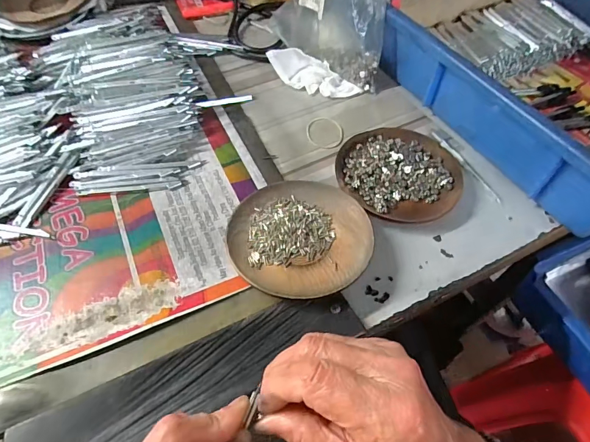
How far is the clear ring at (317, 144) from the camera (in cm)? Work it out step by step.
Edge pixels: (305, 133), (344, 133)
Real size ≈ 4.1 cm
Size in the image = 344 − 305 = 39 px
Focal length ≈ 380 px
Depth = focal length × real size / size in the image = 380 × 4.1 / 39 = 39.9 cm
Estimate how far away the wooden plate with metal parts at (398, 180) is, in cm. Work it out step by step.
Edge pixels: (335, 175), (462, 175)
Real size ≈ 12.1 cm
Size in the image = 462 − 335 = 127 px
Depth = focal length × real size / size in the image = 380 × 12.1 / 127 = 36.2 cm
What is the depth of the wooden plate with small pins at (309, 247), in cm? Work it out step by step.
Edge pixels: (225, 239), (374, 239)
Real size ≈ 12.3 cm
Size in the image = 374 − 225 = 149 px
Depth = focal length × real size / size in the image = 380 × 12.3 / 149 = 31.4 cm
